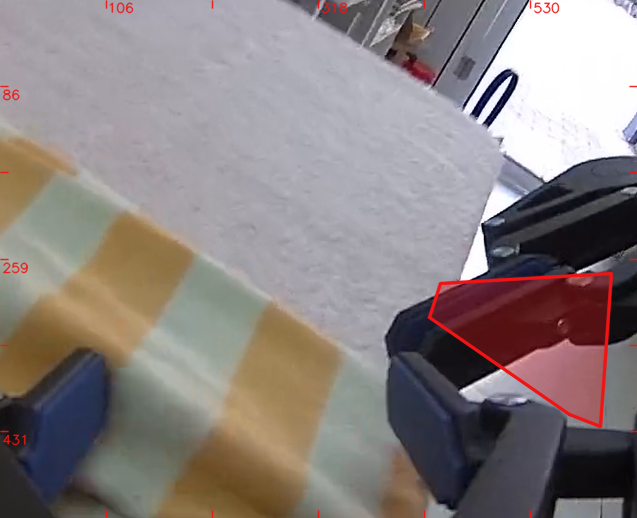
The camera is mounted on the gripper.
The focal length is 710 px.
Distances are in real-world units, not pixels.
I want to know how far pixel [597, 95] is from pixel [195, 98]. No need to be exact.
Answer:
Around 2.35 m, point to point.
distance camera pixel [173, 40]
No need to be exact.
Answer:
Pixel [173, 40] sits about 0.36 m away.
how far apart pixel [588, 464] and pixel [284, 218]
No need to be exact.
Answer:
Around 0.20 m.
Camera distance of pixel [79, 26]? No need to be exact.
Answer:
0.33 m.
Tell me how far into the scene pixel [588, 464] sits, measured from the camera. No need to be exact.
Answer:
Around 0.10 m.
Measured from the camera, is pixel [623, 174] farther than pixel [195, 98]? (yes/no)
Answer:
no
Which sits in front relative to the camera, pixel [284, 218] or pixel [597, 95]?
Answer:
Pixel [284, 218] is the nearer one.
